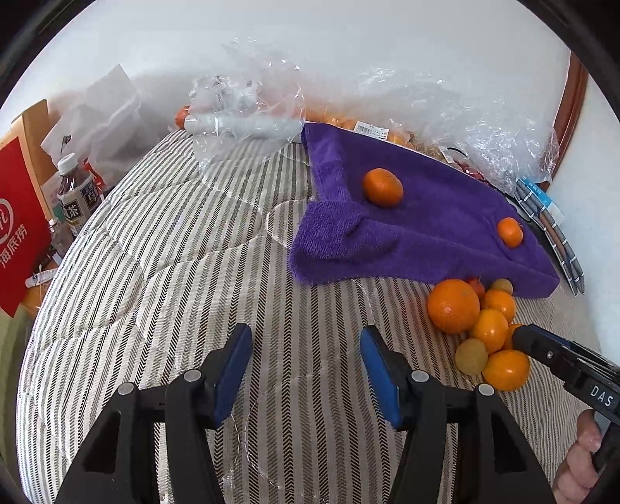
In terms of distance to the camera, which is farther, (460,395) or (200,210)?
(200,210)

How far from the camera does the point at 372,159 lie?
0.28 metres

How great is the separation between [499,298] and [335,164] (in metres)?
0.18

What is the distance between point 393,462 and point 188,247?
0.18 metres

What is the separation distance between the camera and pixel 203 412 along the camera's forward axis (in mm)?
61

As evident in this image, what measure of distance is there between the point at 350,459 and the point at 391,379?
0.05 m

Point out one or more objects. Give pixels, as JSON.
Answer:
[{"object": "drink bottle", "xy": [76, 194]}, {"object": "red bag", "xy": [19, 233]}]

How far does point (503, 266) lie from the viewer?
16.2 centimetres

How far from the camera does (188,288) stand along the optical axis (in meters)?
0.13

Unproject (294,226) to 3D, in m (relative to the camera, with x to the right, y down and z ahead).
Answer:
(-0.010, -0.034, 0.187)

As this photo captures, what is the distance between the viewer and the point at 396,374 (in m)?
0.08

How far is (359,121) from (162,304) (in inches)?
15.60

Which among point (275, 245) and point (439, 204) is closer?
point (275, 245)

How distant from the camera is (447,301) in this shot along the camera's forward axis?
0.440 feet

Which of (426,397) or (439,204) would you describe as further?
(439,204)

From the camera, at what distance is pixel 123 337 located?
0.10 metres

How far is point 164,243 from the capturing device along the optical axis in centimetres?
15.1

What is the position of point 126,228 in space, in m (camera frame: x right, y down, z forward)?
(-0.147, -0.033, 0.152)
